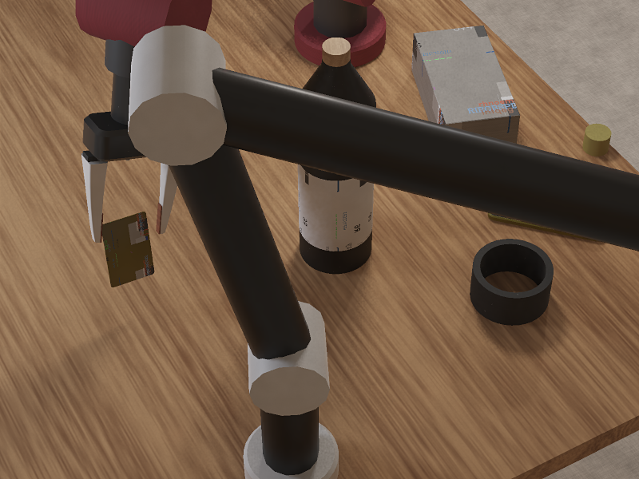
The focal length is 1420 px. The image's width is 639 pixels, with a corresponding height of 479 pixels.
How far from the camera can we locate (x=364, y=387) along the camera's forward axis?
1.585 metres

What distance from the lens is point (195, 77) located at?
108.7 centimetres

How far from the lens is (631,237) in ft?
3.627

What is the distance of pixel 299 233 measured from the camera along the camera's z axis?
5.583 feet

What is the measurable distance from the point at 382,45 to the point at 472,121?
0.245 m

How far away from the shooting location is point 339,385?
1.587 metres

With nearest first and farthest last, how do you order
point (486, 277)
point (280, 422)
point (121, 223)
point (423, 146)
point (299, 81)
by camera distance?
point (423, 146) < point (280, 422) < point (121, 223) < point (486, 277) < point (299, 81)

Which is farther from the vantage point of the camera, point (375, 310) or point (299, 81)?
point (299, 81)

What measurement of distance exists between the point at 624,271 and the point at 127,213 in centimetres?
61.3

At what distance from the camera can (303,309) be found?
4.492ft

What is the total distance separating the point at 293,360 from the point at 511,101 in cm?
63.5

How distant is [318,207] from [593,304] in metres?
0.344

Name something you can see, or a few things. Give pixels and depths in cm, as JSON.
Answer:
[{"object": "card", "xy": [128, 249], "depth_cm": 161.3}]

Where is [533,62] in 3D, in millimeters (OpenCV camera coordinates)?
(491, -405, 3261)

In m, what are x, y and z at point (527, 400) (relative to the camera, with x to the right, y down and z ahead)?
(0.230, 0.178, 1.571)

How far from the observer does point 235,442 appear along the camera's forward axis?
1534mm

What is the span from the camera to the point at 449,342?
1628 mm

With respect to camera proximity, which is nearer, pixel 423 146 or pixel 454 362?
pixel 423 146
